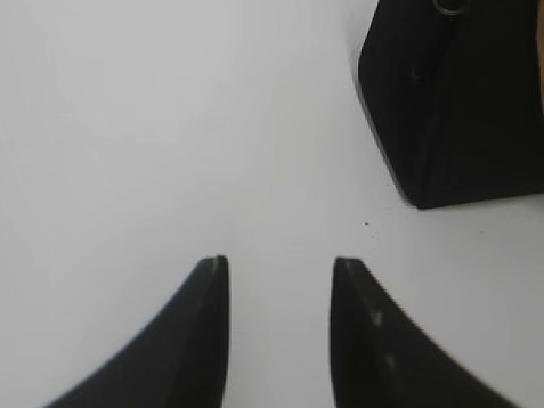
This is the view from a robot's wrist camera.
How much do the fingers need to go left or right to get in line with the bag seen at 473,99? From here, 12.9 centimetres right.
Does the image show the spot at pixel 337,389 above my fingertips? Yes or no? No.
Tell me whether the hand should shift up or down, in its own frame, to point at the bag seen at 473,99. Go down.
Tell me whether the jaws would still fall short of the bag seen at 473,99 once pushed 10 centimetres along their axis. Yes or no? Yes
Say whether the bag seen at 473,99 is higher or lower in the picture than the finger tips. The bag seen at 473,99 is higher in the picture.
